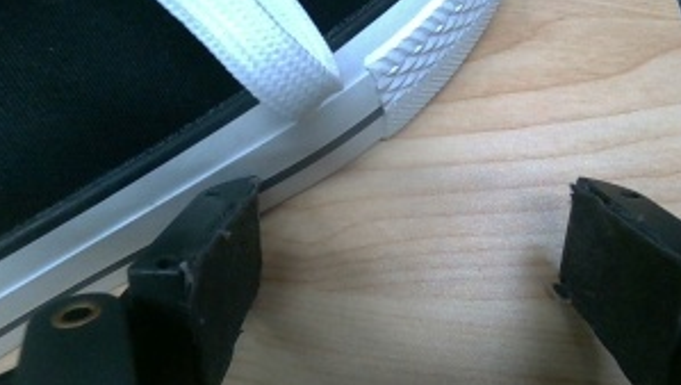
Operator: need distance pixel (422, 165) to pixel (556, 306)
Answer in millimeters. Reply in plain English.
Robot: The 3D distance between pixel (422, 165) and pixel (556, 306) comes to 43 mm.
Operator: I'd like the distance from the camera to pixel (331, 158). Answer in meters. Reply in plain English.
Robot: The z-distance from the camera to pixel (331, 158) is 0.111 m.
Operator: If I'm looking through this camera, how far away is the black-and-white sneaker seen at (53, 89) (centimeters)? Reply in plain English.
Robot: From where the picture was taken, the black-and-white sneaker seen at (53, 89) is about 7.9 cm away.
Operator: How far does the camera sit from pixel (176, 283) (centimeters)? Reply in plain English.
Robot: Pixel (176, 283) is at a depth of 6.2 cm.
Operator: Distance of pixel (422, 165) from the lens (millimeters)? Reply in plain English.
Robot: From the viewpoint of this photo, pixel (422, 165) is 118 mm away.
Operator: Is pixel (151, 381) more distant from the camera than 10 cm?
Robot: No.
